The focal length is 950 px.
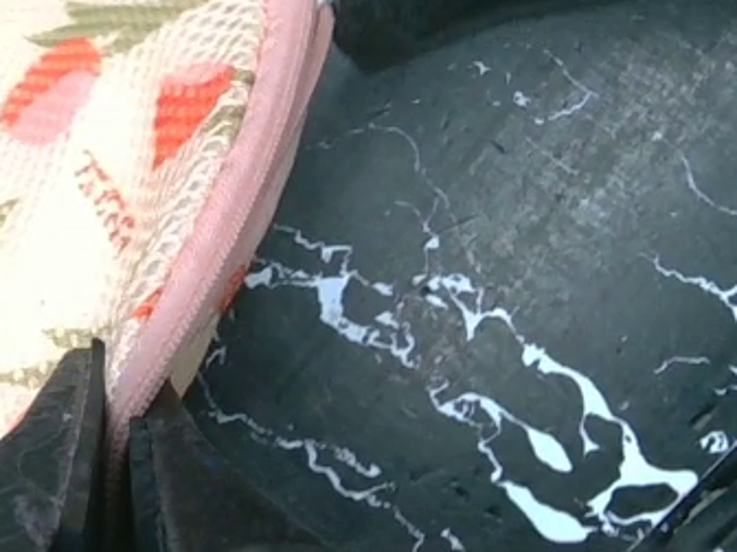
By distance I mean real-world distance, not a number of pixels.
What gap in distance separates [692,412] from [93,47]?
0.632ft

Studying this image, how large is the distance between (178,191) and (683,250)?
0.573 feet

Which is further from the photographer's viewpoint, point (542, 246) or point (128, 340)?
point (542, 246)

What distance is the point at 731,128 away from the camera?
0.274m

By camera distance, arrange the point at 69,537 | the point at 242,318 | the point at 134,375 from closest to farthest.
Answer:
the point at 69,537 → the point at 134,375 → the point at 242,318

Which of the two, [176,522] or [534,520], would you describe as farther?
[534,520]

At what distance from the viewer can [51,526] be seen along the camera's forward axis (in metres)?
0.076

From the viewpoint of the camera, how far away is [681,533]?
0.940 ft

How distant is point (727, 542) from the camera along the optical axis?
0.288 meters

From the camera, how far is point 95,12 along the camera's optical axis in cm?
17.2

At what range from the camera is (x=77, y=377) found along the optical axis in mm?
122

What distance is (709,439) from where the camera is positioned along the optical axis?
0.284m

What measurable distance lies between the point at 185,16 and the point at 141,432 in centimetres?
8.2

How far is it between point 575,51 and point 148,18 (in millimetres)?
140

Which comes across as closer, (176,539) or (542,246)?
(176,539)

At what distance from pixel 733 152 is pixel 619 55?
0.038 meters

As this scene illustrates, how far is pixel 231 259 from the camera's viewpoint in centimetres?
13.4

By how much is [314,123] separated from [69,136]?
0.360 feet

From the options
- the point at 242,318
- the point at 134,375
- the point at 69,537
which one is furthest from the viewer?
the point at 242,318

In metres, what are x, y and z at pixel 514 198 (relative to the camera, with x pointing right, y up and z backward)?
(0.037, 0.021, -0.272)

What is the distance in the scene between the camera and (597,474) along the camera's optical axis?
0.283 meters

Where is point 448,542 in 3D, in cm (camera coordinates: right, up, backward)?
(2.1, -7.5, -28.2)

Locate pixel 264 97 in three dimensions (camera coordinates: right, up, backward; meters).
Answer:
(-0.016, 0.026, -0.141)
